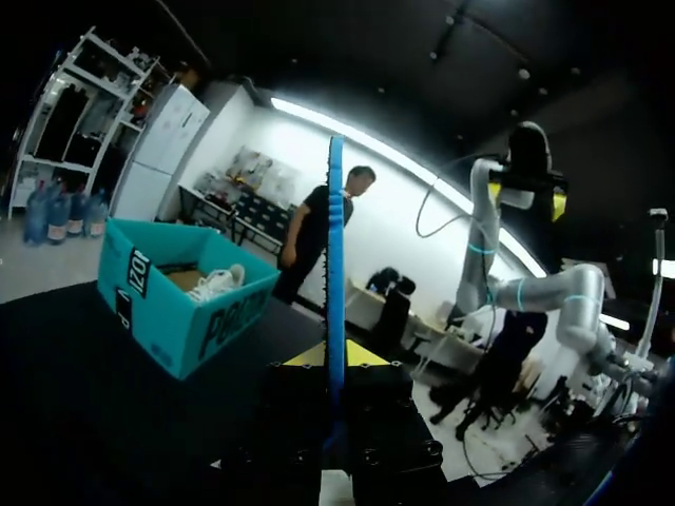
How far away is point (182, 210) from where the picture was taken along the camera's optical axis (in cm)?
296.7

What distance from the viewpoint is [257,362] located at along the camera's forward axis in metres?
0.432

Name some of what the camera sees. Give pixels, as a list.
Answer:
- insole [335,264]

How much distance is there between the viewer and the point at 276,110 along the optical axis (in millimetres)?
3110

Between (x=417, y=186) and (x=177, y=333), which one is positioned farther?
(x=417, y=186)

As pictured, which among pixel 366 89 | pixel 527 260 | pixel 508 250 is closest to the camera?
pixel 366 89

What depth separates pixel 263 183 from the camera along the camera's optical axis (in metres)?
2.788

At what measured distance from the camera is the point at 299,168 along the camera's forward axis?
3126 millimetres

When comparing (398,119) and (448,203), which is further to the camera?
(448,203)

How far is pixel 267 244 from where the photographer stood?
3.193m

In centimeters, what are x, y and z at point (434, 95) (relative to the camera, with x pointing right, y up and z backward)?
(118.7, 202.5, -202.3)

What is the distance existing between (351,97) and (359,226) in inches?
79.60

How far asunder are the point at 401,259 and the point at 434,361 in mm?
1879

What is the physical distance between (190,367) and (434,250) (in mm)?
3381

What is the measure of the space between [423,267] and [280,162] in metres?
2.690

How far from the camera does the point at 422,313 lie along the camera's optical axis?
3227 millimetres

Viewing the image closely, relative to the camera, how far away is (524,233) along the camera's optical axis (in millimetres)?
2809

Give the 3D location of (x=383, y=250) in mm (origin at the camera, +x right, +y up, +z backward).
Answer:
(652, 119, -3177)
